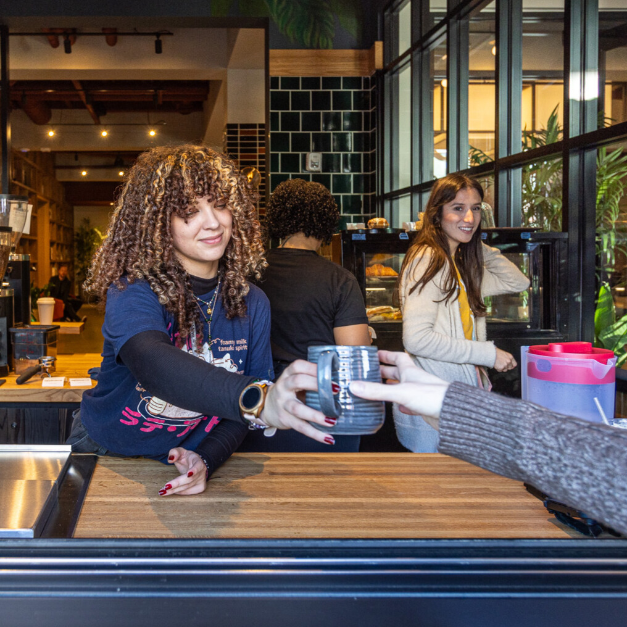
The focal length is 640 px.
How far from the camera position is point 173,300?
1347 mm

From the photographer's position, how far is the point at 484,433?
754 millimetres

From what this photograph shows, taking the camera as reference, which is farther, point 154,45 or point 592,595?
point 154,45

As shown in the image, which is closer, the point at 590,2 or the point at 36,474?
the point at 36,474

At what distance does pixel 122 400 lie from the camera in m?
1.38

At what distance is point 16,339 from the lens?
2.83 m

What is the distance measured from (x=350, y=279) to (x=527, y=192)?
4.90 feet

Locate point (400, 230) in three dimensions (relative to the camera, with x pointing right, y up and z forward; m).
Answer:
(0.44, 0.41, 3.22)

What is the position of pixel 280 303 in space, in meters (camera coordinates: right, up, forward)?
(-0.12, 0.04, 2.36)

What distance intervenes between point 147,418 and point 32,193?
11.5 meters

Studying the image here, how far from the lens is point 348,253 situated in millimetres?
3137

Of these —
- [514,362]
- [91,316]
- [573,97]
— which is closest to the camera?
[514,362]

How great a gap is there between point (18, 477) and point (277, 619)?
27.2 inches

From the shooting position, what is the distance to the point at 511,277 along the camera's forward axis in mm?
2850

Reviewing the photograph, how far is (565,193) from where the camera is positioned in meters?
2.94

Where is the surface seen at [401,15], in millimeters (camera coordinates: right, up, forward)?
(700, 2376, 5133)

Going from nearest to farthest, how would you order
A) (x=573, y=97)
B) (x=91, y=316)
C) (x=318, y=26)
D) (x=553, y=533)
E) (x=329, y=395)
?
1. (x=329, y=395)
2. (x=553, y=533)
3. (x=573, y=97)
4. (x=318, y=26)
5. (x=91, y=316)

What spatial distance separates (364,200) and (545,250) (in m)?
2.75

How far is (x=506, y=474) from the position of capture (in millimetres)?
755

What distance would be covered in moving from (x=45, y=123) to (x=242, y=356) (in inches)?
442

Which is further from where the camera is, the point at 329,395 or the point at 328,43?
the point at 328,43

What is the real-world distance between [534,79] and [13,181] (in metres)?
8.95

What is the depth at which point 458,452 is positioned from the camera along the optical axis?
78cm
